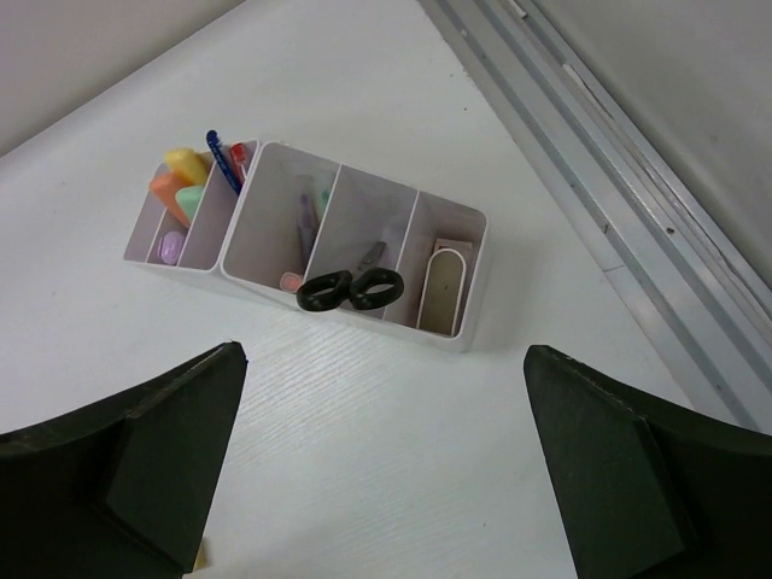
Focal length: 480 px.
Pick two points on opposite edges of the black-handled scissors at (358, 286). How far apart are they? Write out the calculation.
Physical size ≈ 5.4 cm
Opposite edges: (313, 312), (388, 270)
Size in pixels = sqrt((388 - 313)^2 + (312 - 270)^2) = 86 px
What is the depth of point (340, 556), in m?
0.36
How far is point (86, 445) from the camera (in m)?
0.07
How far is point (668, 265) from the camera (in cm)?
36.6
